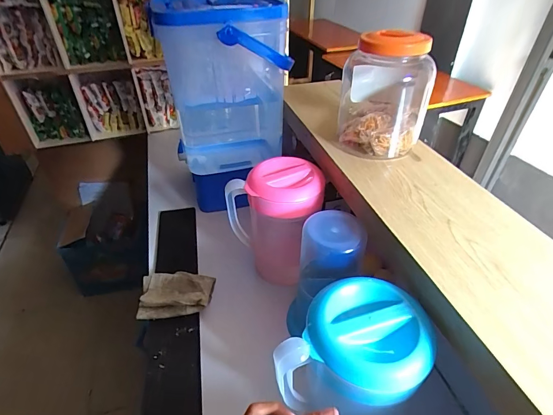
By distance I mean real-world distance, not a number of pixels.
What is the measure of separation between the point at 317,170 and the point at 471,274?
340mm

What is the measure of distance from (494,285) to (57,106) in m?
1.383

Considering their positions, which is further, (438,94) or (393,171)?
(438,94)

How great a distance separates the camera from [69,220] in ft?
5.295

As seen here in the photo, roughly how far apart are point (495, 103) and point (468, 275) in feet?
6.823

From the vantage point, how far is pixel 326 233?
0.551 m

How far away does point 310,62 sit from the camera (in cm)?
239.0

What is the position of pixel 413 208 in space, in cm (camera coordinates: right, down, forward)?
(21.0, 0.1, 52.6)

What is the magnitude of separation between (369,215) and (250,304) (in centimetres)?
33.5

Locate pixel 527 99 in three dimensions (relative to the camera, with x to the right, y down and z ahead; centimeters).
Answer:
(126.4, -54.5, 172.6)

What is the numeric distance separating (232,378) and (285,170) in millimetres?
405

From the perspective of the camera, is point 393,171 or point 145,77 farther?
point 145,77

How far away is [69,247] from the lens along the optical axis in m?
1.523

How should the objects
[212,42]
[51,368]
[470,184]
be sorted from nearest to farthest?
[470,184] → [212,42] → [51,368]

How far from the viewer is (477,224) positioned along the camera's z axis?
1.578 feet

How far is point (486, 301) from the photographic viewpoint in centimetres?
38.1

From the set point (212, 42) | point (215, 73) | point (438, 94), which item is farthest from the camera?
point (438, 94)

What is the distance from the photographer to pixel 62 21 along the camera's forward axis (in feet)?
3.431

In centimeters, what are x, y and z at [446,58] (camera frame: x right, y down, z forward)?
(115.4, -100.7, 232.7)

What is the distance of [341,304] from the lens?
44.2 centimetres

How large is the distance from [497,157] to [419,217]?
172.1cm

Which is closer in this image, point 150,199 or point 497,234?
point 497,234

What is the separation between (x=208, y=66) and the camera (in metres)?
0.757
